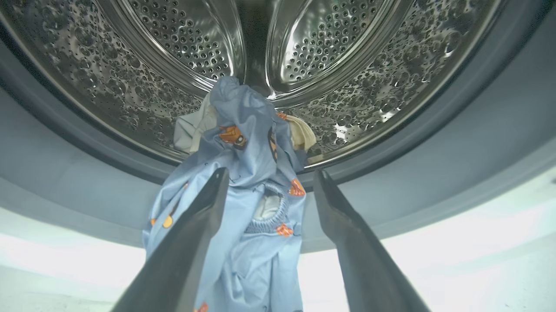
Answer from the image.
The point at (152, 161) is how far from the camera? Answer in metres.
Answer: roughly 0.234 metres
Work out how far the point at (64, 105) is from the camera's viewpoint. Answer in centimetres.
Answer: roughly 18.3 centimetres
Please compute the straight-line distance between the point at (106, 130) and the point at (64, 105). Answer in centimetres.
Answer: roughly 4.0 centimetres
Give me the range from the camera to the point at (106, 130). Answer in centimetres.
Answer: roughly 21.4 centimetres
